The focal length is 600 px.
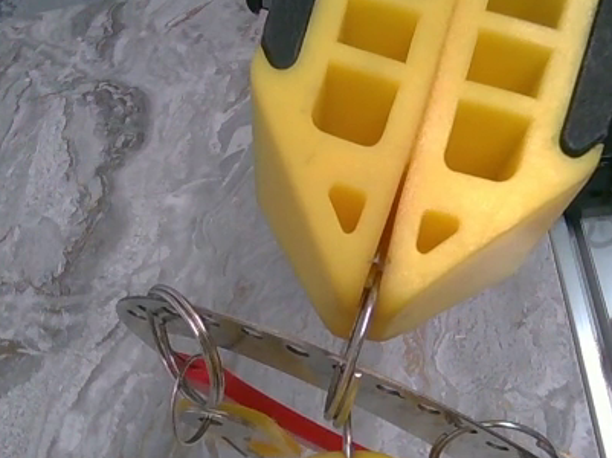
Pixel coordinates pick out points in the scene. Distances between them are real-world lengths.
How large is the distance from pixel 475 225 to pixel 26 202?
0.464 m

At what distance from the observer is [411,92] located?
0.275 ft

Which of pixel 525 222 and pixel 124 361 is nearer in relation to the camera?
pixel 525 222

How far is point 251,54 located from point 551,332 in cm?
34.0

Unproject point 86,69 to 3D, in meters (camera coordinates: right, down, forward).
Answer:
(-0.199, -0.144, 0.564)

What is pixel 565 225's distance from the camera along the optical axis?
0.352 metres

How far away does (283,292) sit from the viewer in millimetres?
371

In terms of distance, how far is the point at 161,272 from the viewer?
1.323 ft

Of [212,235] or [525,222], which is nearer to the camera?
[525,222]

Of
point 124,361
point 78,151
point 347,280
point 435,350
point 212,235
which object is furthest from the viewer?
point 78,151

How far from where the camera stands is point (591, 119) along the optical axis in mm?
82

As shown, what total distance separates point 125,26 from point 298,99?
1.840 feet

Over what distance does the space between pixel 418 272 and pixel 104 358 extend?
334mm

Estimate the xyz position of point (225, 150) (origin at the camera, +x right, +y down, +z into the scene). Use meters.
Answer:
(-0.060, -0.058, 0.459)

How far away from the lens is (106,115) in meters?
0.518

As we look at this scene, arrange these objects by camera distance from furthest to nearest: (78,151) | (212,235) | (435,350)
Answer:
1. (78,151)
2. (212,235)
3. (435,350)

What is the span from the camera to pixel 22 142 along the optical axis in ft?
1.715

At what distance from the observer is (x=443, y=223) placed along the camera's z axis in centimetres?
8.2

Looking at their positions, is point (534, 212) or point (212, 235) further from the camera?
point (212, 235)

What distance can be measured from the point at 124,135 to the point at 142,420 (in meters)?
0.247

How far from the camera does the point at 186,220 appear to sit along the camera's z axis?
1.394 feet

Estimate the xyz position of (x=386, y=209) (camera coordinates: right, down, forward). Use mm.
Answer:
(11, -3, 82)

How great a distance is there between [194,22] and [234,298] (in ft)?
1.009
